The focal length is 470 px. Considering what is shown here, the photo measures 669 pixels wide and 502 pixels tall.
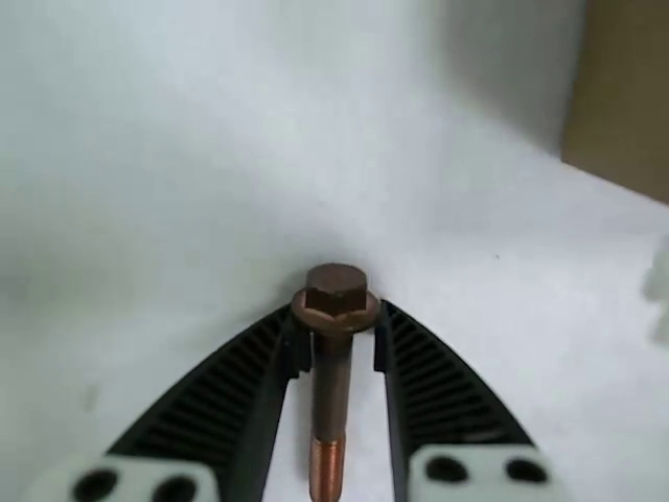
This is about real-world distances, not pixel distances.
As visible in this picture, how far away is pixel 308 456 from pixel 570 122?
0.116 meters

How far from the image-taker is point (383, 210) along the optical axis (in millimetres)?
120

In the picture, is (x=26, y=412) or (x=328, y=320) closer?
(x=328, y=320)

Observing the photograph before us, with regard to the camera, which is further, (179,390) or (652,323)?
(652,323)

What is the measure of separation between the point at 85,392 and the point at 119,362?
0.015 meters

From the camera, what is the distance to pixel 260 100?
4.44 inches

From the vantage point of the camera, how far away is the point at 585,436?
0.458ft

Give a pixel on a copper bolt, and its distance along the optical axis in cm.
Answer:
[332,361], 11.6 cm

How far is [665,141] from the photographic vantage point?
7.4 cm

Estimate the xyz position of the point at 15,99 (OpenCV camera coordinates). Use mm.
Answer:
(-77, -36, 114)

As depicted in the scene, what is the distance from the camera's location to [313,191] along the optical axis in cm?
11.9

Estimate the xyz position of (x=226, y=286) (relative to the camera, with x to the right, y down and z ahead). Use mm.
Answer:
(-29, 10, 127)

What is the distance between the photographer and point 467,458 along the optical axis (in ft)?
0.244

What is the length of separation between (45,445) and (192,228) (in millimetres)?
85

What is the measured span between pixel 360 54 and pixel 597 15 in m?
0.050

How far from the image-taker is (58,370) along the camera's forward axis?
135 mm

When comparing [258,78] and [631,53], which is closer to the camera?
[631,53]

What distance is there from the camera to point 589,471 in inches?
5.64
